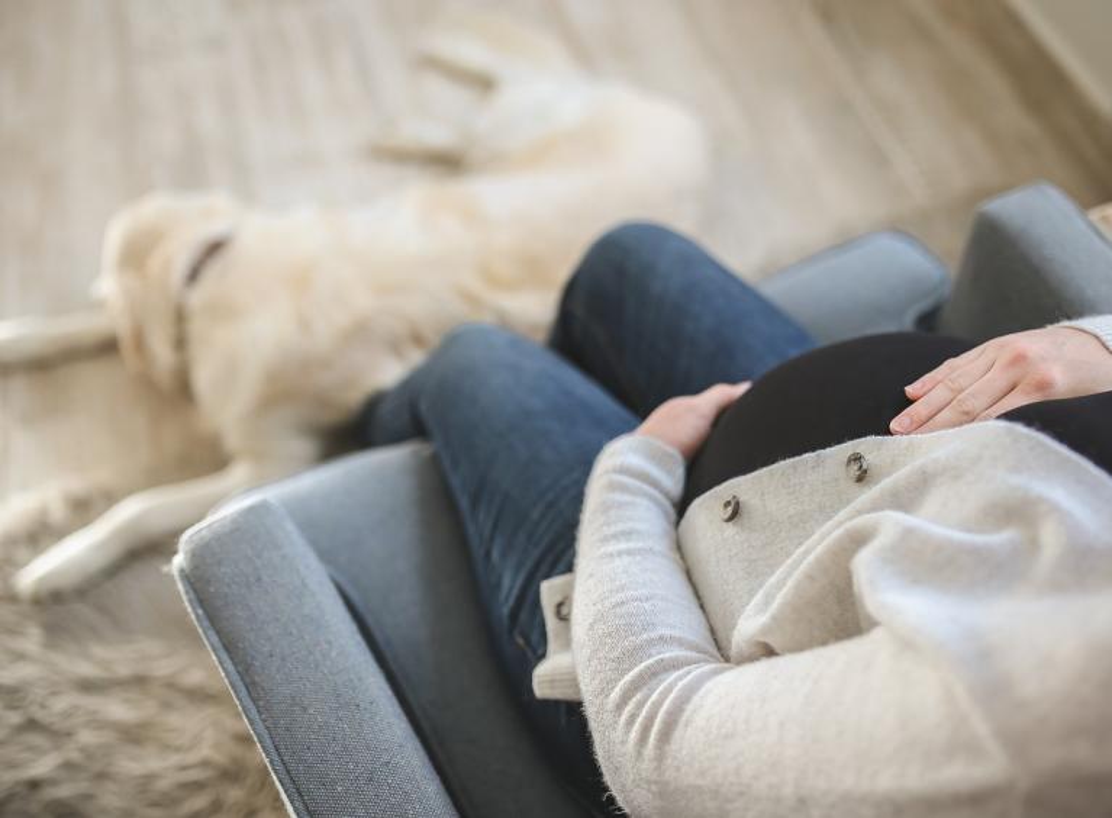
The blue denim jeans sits 1095 mm from the camera.
